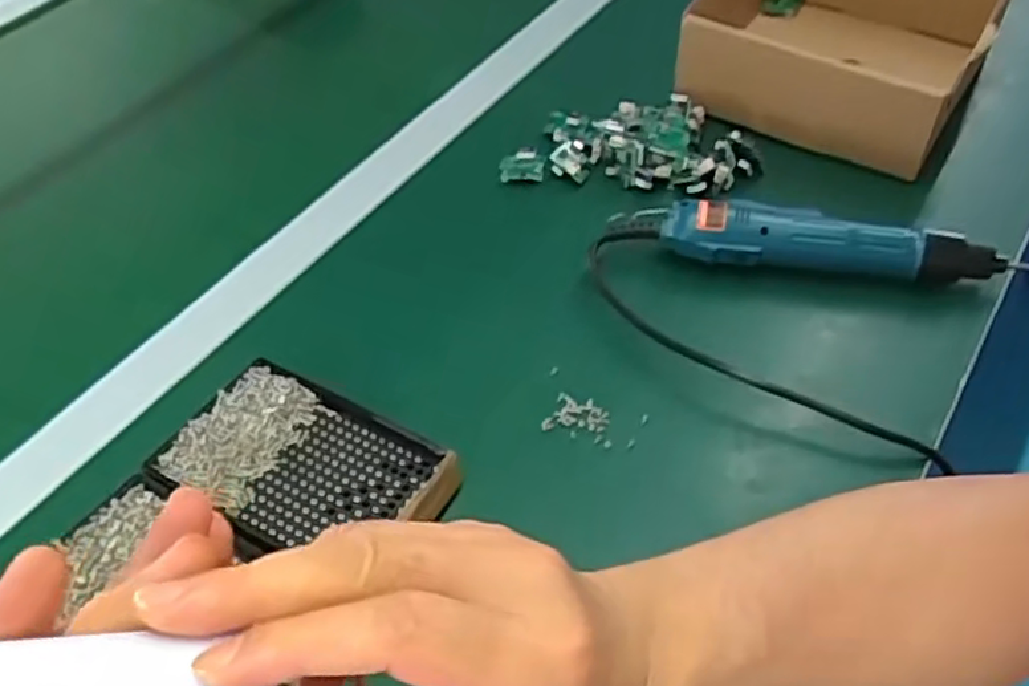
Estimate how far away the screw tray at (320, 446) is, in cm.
45.3
